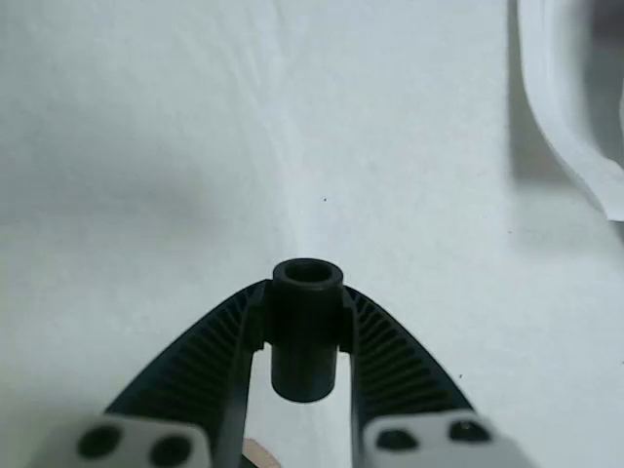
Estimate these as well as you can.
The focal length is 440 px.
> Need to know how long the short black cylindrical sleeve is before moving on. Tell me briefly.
Taking its longest dimension, the short black cylindrical sleeve measures about 4.4 cm.
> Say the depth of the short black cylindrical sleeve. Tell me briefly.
The z-distance from the camera to the short black cylindrical sleeve is 12.8 cm.
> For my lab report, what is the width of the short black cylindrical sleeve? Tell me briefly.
The width of the short black cylindrical sleeve is 1.9 cm.
